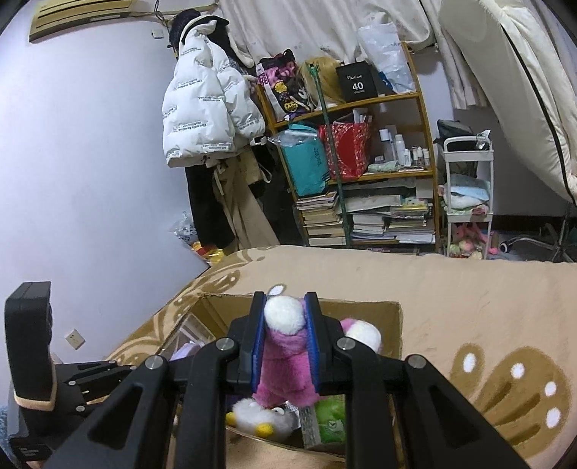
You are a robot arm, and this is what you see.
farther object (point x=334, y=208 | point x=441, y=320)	Point x=334, y=208
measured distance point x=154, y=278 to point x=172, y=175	23 in
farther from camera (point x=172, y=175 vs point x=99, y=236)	Point x=172, y=175
